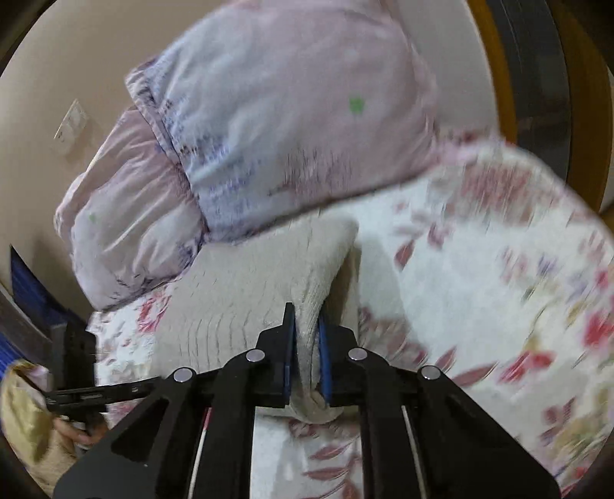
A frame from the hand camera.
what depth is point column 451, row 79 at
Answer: ~30.1 centimeters
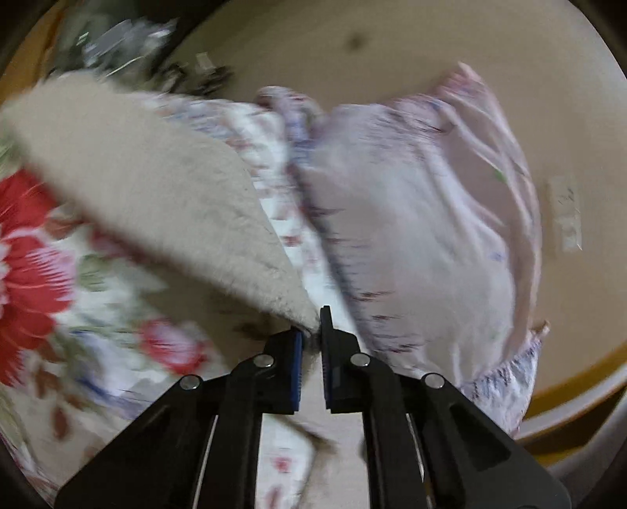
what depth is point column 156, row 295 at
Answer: ~11.4 centimeters
